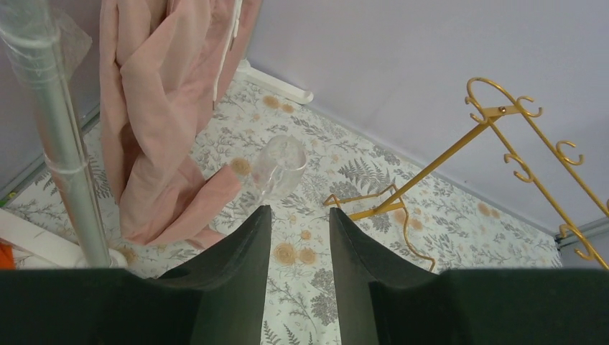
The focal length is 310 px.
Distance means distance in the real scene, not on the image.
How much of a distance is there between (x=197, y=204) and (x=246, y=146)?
0.797ft

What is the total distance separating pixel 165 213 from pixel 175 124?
6.31 inches

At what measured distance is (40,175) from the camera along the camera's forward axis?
43.5 cm

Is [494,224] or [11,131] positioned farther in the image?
[494,224]

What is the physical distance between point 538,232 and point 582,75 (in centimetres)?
45.9

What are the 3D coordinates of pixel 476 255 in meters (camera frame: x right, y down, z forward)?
(0.388, 0.182, 0.698)

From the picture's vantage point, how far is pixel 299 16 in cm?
61.3

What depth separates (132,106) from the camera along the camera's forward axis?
0.658 feet

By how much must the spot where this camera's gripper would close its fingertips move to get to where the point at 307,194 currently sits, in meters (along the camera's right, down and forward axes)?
(0.005, 0.018, 0.455)

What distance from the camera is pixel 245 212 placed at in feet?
1.74

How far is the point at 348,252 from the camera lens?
0.09 metres

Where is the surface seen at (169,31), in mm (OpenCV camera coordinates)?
(-82, -86, 182)

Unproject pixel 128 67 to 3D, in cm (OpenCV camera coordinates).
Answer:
(-10.5, -6.4, 18.0)

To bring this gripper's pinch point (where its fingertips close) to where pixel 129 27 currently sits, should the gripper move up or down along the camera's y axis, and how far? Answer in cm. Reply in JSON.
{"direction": "up", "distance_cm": 10.1}

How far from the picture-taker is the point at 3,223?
378 millimetres

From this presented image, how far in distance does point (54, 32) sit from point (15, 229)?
0.36 m

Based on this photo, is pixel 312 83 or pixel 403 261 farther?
pixel 312 83

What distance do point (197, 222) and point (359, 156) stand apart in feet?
1.45

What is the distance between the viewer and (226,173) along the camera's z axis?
41.9 cm

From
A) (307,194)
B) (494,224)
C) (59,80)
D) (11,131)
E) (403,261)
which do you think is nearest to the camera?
(403,261)

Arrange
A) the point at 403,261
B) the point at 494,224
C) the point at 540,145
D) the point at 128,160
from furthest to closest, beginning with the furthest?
1. the point at 494,224
2. the point at 540,145
3. the point at 128,160
4. the point at 403,261

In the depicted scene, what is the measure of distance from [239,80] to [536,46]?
0.59 m

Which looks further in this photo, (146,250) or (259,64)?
(259,64)

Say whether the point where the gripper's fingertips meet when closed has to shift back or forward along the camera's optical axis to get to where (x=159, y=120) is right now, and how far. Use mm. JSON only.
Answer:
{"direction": "forward", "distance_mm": 66}

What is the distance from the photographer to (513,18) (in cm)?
52.8

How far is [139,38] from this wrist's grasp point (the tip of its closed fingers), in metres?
0.14

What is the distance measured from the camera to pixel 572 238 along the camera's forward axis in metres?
0.87
